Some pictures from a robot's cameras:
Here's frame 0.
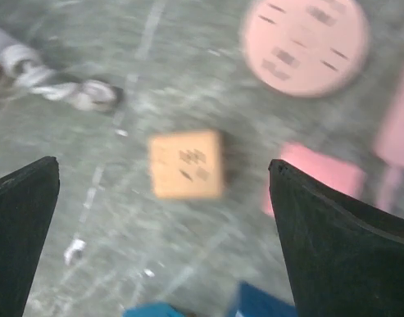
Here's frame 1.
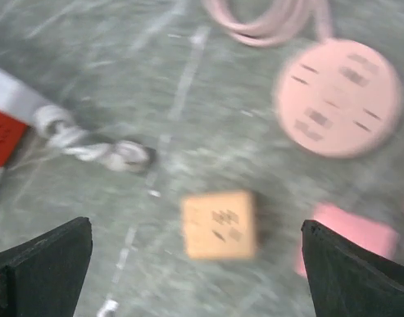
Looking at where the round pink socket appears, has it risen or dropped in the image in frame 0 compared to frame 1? risen
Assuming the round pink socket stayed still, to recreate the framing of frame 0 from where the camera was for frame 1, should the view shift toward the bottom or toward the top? toward the bottom
